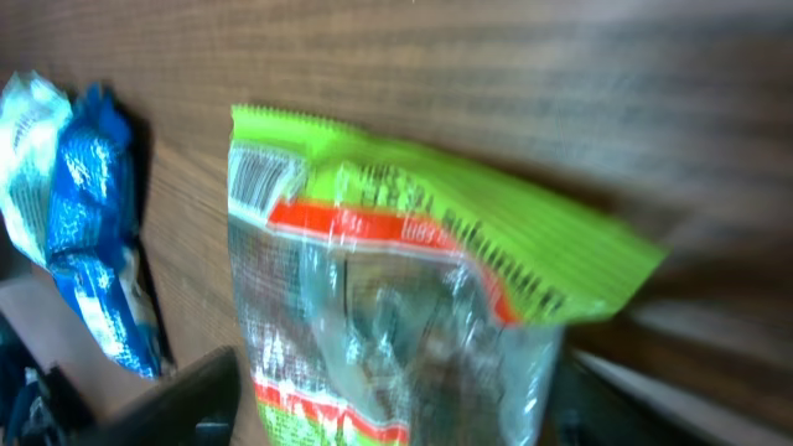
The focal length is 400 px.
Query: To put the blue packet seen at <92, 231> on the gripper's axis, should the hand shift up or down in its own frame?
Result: Down.
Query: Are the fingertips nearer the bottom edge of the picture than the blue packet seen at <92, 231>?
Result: Yes.
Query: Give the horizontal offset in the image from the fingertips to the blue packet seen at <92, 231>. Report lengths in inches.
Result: Left 7 inches.
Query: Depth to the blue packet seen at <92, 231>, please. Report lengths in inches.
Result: Roughly 9 inches.
